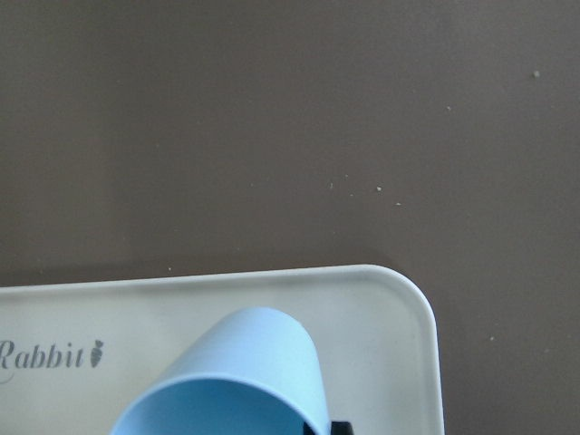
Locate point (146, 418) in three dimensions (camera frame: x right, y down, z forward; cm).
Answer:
(-5.8, 8.1, 16.8)

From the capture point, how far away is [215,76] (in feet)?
0.77

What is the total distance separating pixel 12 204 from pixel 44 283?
0.05m

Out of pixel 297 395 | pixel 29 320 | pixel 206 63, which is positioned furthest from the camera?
pixel 29 320

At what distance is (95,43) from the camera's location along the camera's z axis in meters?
0.24

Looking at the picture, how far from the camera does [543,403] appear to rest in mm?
217

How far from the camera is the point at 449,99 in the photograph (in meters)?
0.22

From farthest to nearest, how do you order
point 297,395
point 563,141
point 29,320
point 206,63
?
point 29,320
point 206,63
point 563,141
point 297,395

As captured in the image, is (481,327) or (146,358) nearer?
(481,327)

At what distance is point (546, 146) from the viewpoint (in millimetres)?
211

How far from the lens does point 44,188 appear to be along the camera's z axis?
0.25 meters

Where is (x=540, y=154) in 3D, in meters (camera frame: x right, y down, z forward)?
(0.126, -0.031, 0.211)

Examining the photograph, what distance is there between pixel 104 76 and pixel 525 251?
25.2cm

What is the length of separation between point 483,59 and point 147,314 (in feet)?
0.76

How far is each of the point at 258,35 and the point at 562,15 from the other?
154mm

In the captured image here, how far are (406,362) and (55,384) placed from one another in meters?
0.21

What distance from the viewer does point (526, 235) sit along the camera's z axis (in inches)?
8.43

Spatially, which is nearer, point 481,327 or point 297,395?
point 297,395

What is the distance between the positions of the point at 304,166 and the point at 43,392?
0.21 metres

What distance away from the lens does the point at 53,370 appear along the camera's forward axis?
0.842 ft

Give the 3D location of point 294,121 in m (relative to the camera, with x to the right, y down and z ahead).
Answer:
(0.002, -0.052, 0.230)

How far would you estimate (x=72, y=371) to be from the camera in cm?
25.5
